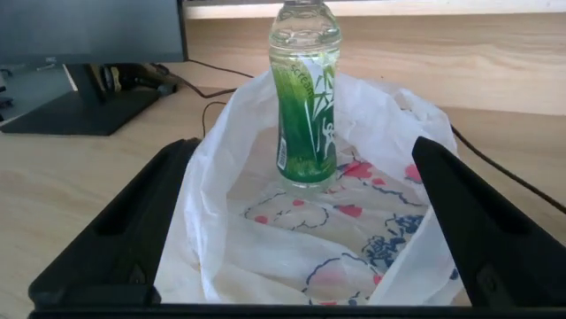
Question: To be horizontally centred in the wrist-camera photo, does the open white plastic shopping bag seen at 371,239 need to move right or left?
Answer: left

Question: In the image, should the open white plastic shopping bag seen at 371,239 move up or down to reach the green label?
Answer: up

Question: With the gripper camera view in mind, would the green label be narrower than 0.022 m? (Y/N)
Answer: N

